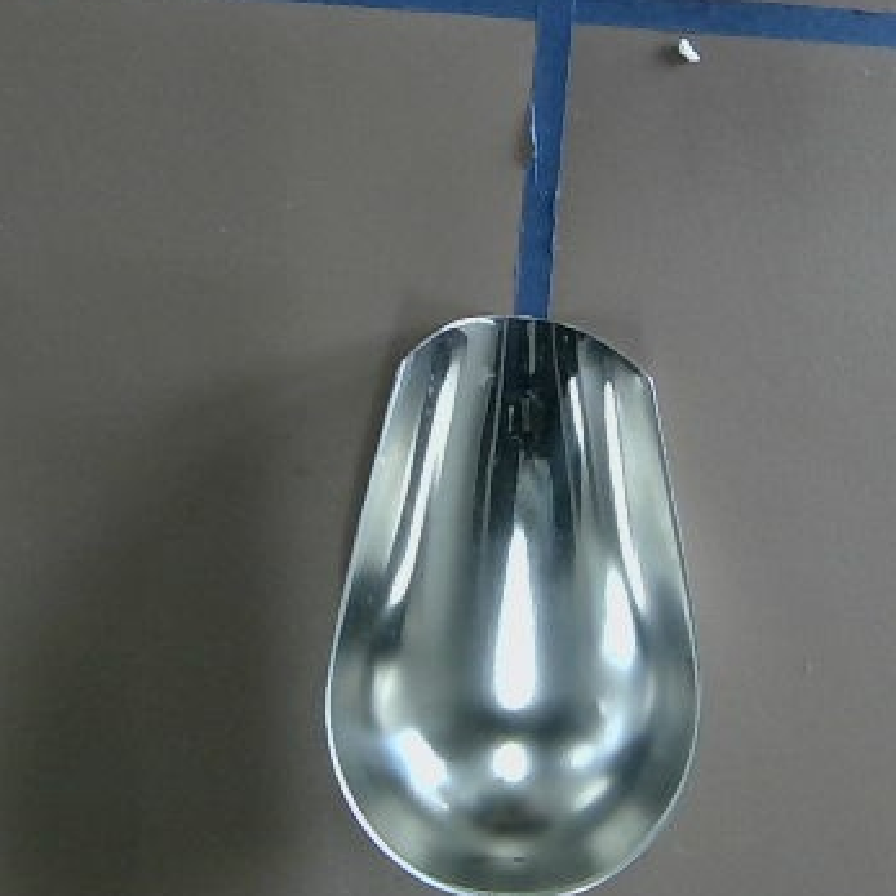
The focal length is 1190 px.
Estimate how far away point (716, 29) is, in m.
0.341
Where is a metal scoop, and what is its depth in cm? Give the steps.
Location: (512, 682)
Opposite edges: (339, 613), (690, 613)
Apparent size = 690 - 339 = 351 px
Actual size ≈ 9.5 cm
Distance = focal length × actual size / apparent size = 1190 × 9.5 / 351 = 32.2 cm
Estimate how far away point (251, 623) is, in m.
0.346
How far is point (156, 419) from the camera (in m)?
0.343
